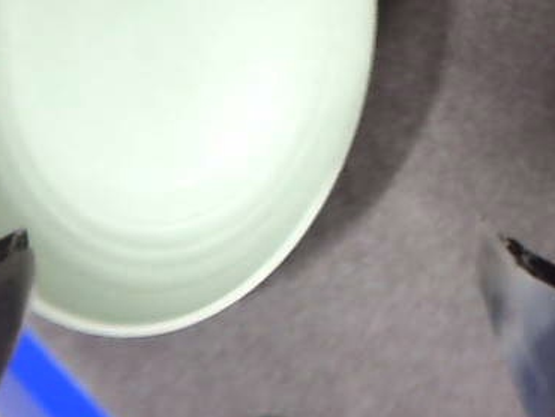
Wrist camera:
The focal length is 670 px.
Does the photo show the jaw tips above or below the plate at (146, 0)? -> below
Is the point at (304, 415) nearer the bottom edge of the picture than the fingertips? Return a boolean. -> true
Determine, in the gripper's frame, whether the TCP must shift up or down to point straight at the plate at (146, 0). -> up
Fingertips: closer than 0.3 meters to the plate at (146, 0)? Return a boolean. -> true
